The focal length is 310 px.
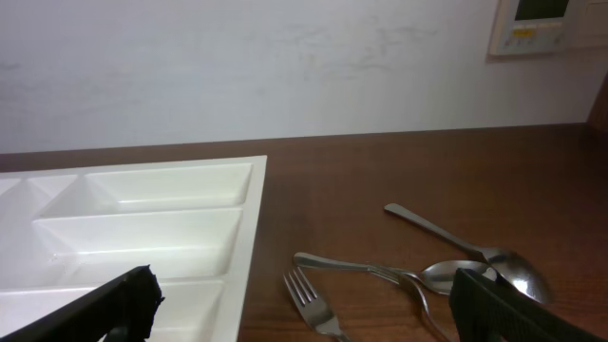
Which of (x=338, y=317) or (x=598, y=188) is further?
(x=598, y=188)

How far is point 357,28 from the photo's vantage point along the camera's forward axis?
1.784ft

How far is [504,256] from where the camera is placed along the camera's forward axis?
0.322 metres

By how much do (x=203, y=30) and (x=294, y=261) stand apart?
1.434 ft

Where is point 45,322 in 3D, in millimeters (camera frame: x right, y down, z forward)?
(-51, 31, 61)

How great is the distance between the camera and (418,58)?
56.6 centimetres

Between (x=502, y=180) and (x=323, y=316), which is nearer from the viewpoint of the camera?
(x=323, y=316)

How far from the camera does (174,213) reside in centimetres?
34.9

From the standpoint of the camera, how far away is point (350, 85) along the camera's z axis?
1.930ft

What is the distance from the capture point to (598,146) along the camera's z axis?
1.732 ft

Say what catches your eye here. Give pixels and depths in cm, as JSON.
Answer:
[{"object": "wall control panel", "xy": [543, 24], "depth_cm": 53.5}]

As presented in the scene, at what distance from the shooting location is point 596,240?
0.336m

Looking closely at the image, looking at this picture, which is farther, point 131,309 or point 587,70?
point 587,70

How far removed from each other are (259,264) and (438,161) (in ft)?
1.125

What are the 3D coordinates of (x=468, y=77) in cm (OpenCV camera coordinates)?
(31.9, -17.6, 58.2)

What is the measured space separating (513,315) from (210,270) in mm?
306

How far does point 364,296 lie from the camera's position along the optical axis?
0.289 m

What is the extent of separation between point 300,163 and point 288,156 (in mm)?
38
